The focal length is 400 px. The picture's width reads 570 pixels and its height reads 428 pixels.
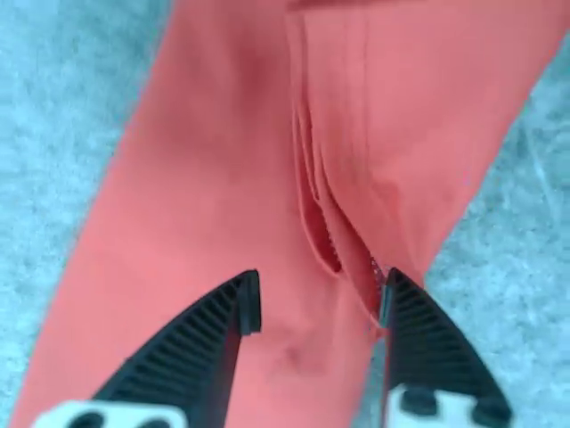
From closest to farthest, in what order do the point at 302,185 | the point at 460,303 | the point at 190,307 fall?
the point at 190,307 < the point at 302,185 < the point at 460,303

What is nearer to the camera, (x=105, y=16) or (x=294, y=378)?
(x=105, y=16)

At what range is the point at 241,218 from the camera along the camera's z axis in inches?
6.80

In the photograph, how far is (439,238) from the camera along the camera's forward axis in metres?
0.148

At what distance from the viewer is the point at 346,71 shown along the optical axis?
136 millimetres

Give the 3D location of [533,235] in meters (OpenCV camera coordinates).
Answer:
(0.105, 0.009, 0.169)

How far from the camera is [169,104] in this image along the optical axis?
0.166 meters

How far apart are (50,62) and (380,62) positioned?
13.5cm

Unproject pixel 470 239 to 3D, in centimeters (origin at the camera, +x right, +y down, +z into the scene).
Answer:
(8.0, 1.1, 17.1)

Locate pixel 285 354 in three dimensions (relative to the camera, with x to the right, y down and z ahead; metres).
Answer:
(0.001, 0.064, 0.183)

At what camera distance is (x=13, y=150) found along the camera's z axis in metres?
0.179

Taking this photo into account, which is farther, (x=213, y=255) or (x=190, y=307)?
(x=213, y=255)

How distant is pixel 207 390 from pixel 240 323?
0.033 meters

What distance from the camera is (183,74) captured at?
6.37 inches

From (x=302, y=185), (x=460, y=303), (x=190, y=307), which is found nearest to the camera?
(x=190, y=307)

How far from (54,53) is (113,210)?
0.069 metres

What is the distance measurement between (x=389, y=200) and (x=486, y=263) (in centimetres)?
6.5

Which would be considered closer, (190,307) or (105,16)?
(190,307)

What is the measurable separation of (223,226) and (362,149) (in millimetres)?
70

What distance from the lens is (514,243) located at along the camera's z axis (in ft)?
0.559

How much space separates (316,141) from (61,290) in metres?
0.142

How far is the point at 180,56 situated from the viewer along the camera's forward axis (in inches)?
6.32

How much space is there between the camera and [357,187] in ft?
0.457
